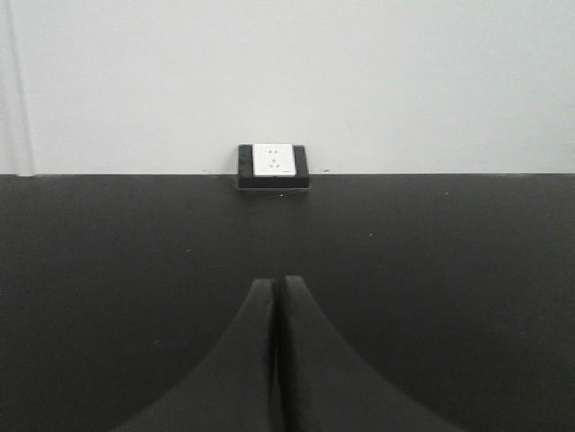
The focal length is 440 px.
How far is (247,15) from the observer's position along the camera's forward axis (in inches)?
33.80

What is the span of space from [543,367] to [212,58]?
73.7 cm

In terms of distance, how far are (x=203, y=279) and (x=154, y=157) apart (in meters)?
0.438

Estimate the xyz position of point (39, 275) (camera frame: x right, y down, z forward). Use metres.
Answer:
(-0.312, 0.104, 0.583)

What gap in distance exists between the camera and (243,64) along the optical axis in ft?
2.931

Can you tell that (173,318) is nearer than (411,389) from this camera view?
No

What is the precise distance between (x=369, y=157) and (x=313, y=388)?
3.149 feet

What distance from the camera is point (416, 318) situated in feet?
1.733

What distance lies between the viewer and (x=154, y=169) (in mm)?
956

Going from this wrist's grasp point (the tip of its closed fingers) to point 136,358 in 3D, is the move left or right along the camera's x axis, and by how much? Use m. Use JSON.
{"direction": "left", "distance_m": 0.144}

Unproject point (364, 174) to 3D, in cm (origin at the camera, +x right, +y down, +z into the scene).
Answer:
(19.6, -5.0, 101.0)

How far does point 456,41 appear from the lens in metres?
0.923

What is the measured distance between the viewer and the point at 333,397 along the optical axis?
6.6cm

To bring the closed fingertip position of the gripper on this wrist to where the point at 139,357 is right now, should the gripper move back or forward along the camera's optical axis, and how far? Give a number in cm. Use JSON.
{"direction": "forward", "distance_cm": 33.3}

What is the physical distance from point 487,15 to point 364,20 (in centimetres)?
25.6

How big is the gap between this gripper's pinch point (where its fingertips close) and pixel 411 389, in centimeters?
36.6

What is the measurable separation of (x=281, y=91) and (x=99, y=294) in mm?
554

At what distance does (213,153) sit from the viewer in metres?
0.957

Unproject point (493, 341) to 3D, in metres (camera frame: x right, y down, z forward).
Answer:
(0.238, 0.161, 0.493)

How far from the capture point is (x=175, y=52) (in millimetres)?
870

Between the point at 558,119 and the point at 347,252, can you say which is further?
the point at 558,119

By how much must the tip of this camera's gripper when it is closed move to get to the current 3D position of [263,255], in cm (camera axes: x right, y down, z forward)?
(-2.2, 5.7, 53.3)

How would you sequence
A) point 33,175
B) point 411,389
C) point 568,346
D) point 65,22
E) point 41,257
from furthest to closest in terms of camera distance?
point 33,175, point 65,22, point 41,257, point 568,346, point 411,389

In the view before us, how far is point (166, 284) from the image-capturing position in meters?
0.574

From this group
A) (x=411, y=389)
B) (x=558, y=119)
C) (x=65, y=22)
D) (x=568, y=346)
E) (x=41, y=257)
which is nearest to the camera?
(x=411, y=389)

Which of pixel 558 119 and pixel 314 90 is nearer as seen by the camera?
pixel 314 90

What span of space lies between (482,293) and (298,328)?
567mm
